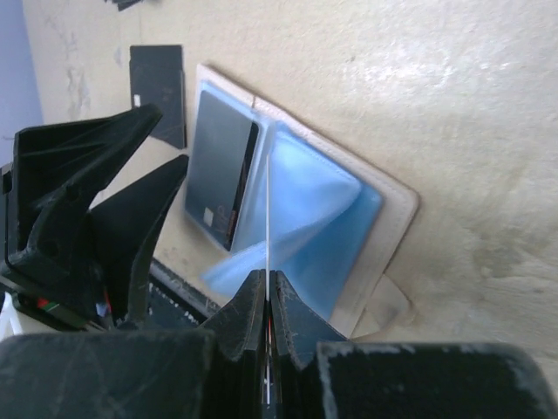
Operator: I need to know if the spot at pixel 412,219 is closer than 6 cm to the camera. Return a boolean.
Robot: false
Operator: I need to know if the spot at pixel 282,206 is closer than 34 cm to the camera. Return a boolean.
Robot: true
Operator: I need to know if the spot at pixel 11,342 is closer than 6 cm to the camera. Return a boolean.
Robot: true
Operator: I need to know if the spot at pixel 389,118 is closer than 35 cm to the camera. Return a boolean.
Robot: true
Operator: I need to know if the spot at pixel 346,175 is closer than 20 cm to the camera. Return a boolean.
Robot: true
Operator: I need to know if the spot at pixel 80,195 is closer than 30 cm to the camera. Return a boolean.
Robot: true
